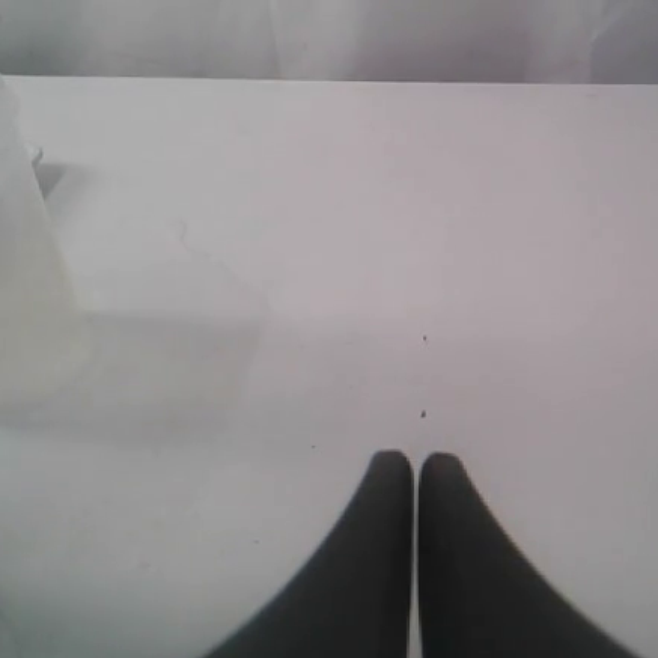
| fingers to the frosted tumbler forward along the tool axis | 20.3 cm |
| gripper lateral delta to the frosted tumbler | left by 17.1 cm |
